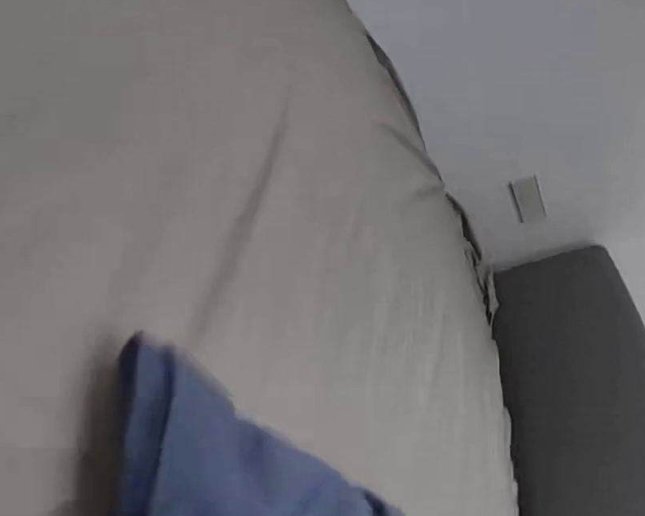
Of pixel (50,72) and pixel (222,186), nearest the camera position is pixel (50,72).
Of pixel (466,406) and pixel (420,447), nearest the camera position is pixel (420,447).
Of pixel (588,289) and pixel (297,220), nearest the camera position is pixel (297,220).
The range from the camera to pixel (397,464) is 29.5 centimetres.
